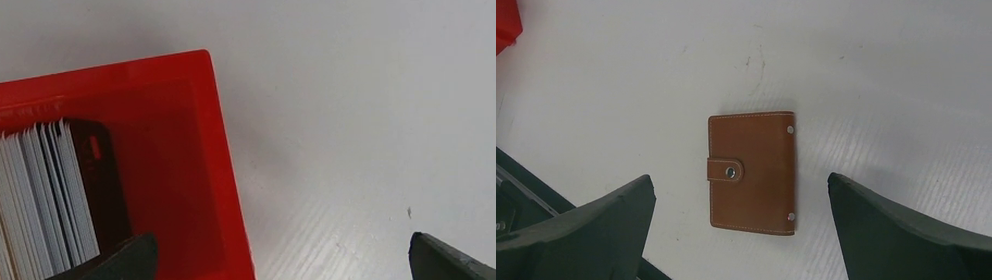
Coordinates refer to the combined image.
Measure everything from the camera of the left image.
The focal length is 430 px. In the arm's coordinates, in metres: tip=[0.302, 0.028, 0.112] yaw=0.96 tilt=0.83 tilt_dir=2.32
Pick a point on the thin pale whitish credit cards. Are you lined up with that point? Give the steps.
Thin pale whitish credit cards: pixel (11, 214)
Going straight down, the gripper lands at: (240, 207)
Offset right in the image ≈ -0.102 m
Offset up in the image ≈ 0.007 m
Image right, in the arm's axes = (cos(yaw), sin(yaw)) = (cos(0.96), sin(0.96)) = (0.574, 0.819)
Image up, in the arm's axes = (-sin(yaw), cos(yaw)) = (-0.819, 0.574)
Move = offset right · image right + offset up · image up = -0.102 · (0.574, 0.819) + 0.007 · (-0.819, 0.574) = (-0.064, -0.080) m
Goal = tip + move = (0.302, 0.028) + (-0.064, -0.080) = (0.238, -0.052) m
Length of the move = √((-0.064)² + (-0.080)²) = 0.102 m
Lined up (within 0.02 m)? 0.102 ≥ 0.02, so no
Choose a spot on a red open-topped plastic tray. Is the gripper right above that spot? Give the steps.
Red open-topped plastic tray: pixel (197, 197)
Going straight down, the gripper lands at: (240, 207)
Offset right in the image ≈ -0.025 m
Offset up in the image ≈ 0.007 m
Image right, in the arm's axes = (cos(yaw), sin(yaw)) = (cos(0.96), sin(0.96)) = (0.574, 0.819)
Image up, in the arm's axes = (-sin(yaw), cos(yaw)) = (-0.819, 0.574)
Move = offset right · image right + offset up · image up = -0.025 · (0.574, 0.819) + 0.007 · (-0.819, 0.574) = (-0.020, -0.016) m
Goal = tip + move = (0.302, 0.028) + (-0.020, -0.016) = (0.282, 0.012) m
Length of the move = √((-0.020)² + (-0.016)²) = 0.026 m
Lined up (within 0.02 m)? 0.026 ≥ 0.02, so no
